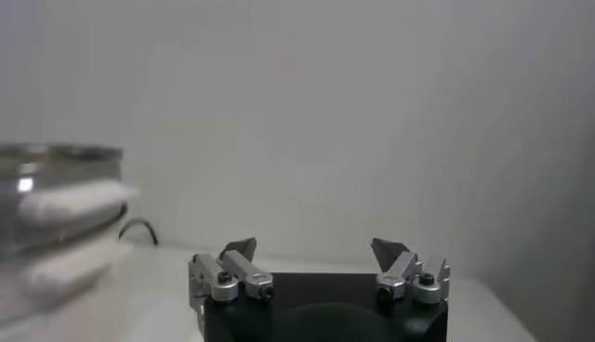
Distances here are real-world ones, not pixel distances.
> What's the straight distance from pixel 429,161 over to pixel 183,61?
49.1 cm
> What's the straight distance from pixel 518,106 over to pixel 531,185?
13.8 cm
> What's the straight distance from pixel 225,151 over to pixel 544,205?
58.2 cm
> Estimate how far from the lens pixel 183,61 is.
58.4 cm
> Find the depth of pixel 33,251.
25.0 cm
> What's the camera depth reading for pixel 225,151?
59.8 cm
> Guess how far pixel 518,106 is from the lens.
51.1 cm
